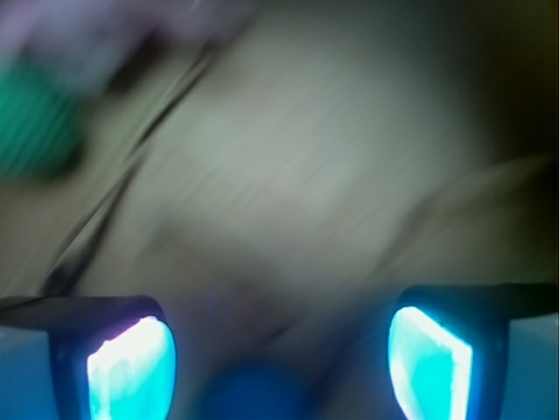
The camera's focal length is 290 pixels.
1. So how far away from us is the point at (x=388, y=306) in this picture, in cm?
11.4cm.
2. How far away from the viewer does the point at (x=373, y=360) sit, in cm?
11.4cm.
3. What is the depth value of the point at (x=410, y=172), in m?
0.114m.
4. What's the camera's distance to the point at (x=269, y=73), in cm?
11.5cm.
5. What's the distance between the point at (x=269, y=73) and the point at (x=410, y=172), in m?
0.069m.
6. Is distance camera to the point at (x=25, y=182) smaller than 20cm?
Yes.
